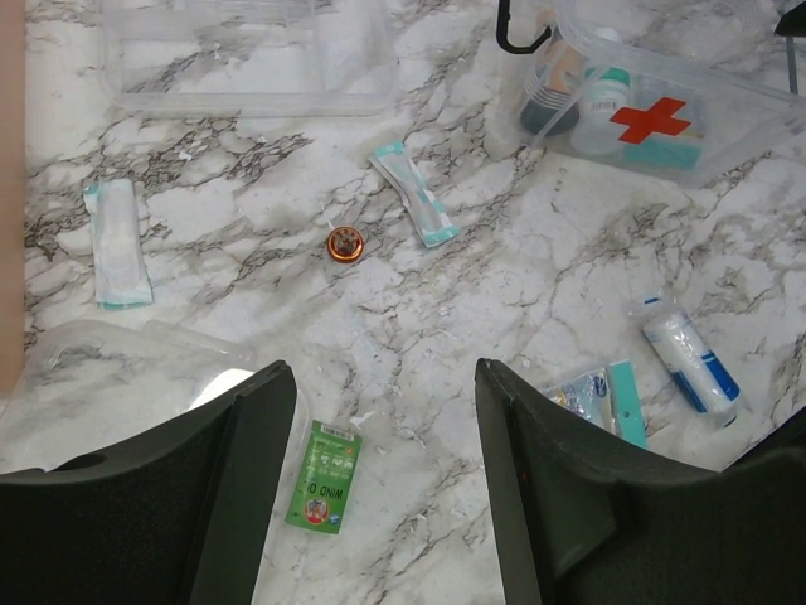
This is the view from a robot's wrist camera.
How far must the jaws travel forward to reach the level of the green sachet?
The green sachet: 3.4 cm.

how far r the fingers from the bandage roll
Around 30.8 cm, I'd say.

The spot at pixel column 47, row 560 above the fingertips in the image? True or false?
False.

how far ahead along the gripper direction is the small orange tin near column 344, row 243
Roughly 18.1 cm.

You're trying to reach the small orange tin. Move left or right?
I'd say left.

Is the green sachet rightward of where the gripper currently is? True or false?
False

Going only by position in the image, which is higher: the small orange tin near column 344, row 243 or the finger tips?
In the image, the small orange tin near column 344, row 243 appears higher than the finger tips.

